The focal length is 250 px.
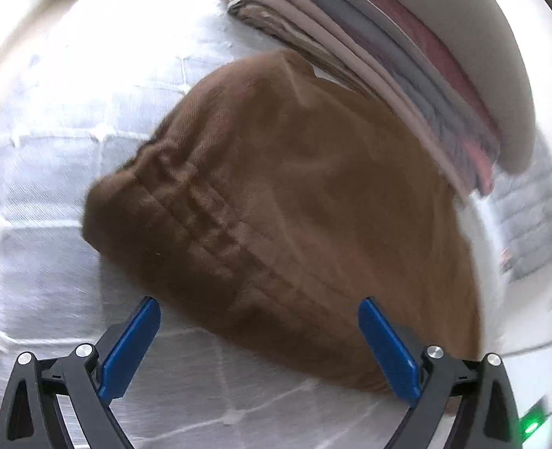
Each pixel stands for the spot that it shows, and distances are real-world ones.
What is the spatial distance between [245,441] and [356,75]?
0.603 meters

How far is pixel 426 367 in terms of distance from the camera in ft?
0.209

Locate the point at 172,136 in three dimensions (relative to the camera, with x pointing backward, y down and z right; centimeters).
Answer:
(-14.1, -5.7, -6.5)

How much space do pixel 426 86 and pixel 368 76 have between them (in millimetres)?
156

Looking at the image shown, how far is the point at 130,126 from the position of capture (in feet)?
0.628

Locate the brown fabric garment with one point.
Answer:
(299, 209)

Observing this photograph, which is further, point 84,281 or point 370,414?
point 370,414

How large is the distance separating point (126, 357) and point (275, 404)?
0.173m

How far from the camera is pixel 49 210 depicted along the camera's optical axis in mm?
128

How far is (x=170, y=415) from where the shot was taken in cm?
13.6

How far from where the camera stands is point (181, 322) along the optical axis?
170mm

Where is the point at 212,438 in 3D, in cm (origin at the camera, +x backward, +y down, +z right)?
(-14.3, 17.8, -5.0)

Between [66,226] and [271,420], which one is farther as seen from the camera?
[271,420]

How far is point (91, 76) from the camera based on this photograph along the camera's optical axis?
18.0cm

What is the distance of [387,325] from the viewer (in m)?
0.089

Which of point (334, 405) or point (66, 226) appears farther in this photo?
point (334, 405)

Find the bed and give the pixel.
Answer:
(40, 193)

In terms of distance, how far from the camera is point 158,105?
0.218m

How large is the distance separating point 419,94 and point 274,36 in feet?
1.162
